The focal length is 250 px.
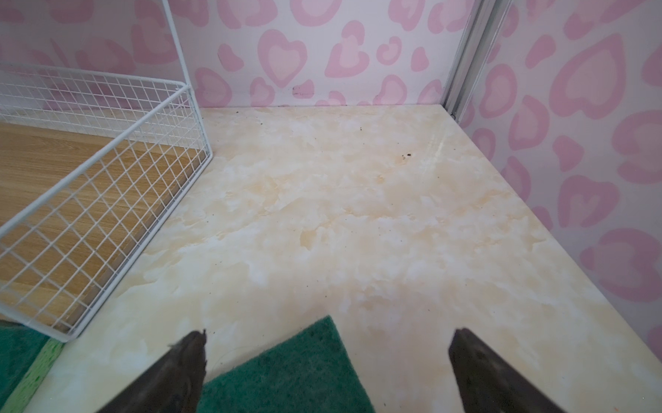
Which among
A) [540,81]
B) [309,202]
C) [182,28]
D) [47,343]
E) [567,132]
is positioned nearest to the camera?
[47,343]

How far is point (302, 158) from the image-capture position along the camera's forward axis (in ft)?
1.014

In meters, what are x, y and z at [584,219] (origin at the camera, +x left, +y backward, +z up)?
(-0.273, -0.273, -0.013)

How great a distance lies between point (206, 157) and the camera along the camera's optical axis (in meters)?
0.290

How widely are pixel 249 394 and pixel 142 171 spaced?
0.754ft

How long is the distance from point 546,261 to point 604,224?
0.090 m

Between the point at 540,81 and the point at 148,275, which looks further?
the point at 540,81

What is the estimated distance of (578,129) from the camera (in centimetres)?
27.3

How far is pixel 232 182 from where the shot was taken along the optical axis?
273mm

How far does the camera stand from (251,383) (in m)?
0.140

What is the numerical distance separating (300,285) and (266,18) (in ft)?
1.129

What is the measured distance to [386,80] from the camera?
42.0 cm

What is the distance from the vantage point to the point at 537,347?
0.596ft

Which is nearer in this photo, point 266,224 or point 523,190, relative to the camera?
point 266,224

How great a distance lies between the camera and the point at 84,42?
1.094 feet

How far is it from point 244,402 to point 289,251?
0.348 feet

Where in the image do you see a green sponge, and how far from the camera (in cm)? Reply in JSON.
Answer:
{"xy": [290, 379], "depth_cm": 14.1}

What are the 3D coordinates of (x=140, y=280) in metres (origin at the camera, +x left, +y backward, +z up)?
(0.148, -0.193, -0.054)
